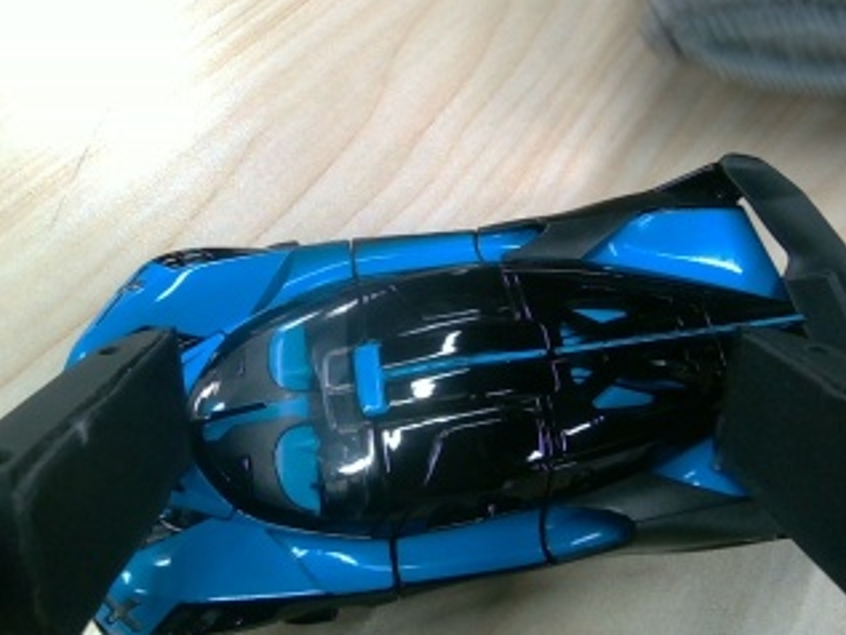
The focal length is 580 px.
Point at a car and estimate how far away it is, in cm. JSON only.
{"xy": [455, 385], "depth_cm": 9.1}
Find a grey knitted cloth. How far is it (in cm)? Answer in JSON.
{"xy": [833, 44], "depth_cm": 13.1}
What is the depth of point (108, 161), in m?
0.149
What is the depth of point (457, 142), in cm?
15.4
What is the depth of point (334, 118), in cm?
15.6
